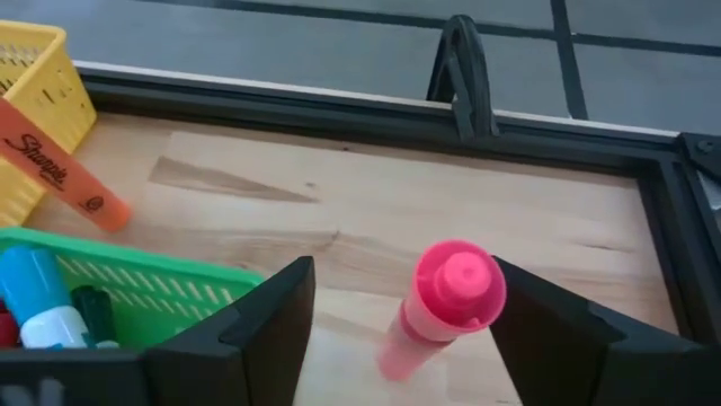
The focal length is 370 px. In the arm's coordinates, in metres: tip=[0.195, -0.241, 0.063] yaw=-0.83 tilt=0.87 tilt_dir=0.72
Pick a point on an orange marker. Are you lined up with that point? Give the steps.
Orange marker: pixel (30, 151)
Spot straight below the gripper: (378, 322)
Error right in the picture ≈ -0.144 m
Error up in the picture ≈ 0.053 m
Picture right, in the arm's axes = (cos(yaw), sin(yaw)) = (cos(-0.83), sin(-0.83)) = (0.675, -0.738)
Picture up, in the arm's axes = (-sin(yaw), cos(yaw)) = (0.738, 0.675)
Move = error right × picture right + error up × picture up = -0.144 × (0.675, -0.738) + 0.053 × (0.738, 0.675) = (-0.058, 0.142) m
Target = tip + move = (0.195, -0.241) + (-0.058, 0.142) = (0.137, -0.099) m
Length of the move = √((-0.058)² + 0.142²) = 0.153 m
Lined up (within 0.02 m)? 0.153 ≥ 0.02, so no
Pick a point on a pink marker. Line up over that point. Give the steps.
Pink marker: pixel (452, 306)
Spot straight below the gripper: (378, 322)
Error right in the picture ≈ 0.005 m
Error up in the picture ≈ -0.020 m (measured in the arm's xy plane; from this camera angle, the point appears above the landing spot)
Picture right, in the arm's axes = (cos(yaw), sin(yaw)) = (cos(-0.83), sin(-0.83)) = (0.675, -0.738)
Picture up, in the arm's axes = (-sin(yaw), cos(yaw)) = (0.738, 0.675)
Move = error right × picture right + error up × picture up = 0.005 × (0.675, -0.738) + (-0.020) × (0.738, 0.675) = (-0.011, -0.017) m
Target = tip + move = (0.195, -0.241) + (-0.011, -0.017) = (0.184, -0.258) m
Length of the move = √((-0.011)² + (-0.017)²) = 0.02025 m
Lined up to begin with (within 0.02 m)? 0.02025 ≥ 0.02, so no
